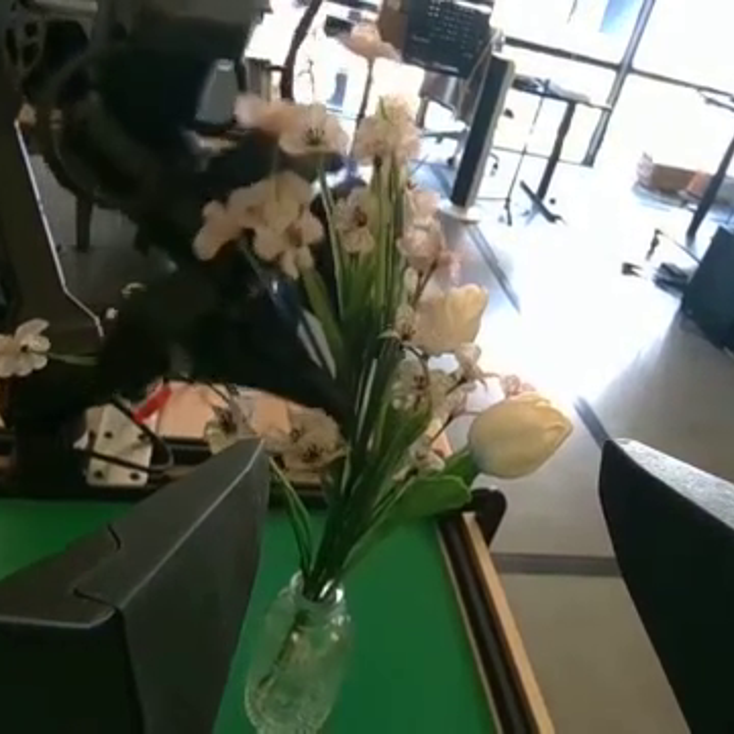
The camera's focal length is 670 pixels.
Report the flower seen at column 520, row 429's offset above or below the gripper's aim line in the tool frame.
Down: 0.067 metres
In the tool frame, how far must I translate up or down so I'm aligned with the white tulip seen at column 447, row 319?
Down: 0.044 metres
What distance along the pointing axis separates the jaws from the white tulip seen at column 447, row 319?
0.229 metres
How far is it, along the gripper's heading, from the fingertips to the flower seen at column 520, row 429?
0.150 metres
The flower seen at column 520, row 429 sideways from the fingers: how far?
Right: 0.044 metres
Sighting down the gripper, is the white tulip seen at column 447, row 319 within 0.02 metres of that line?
Nope
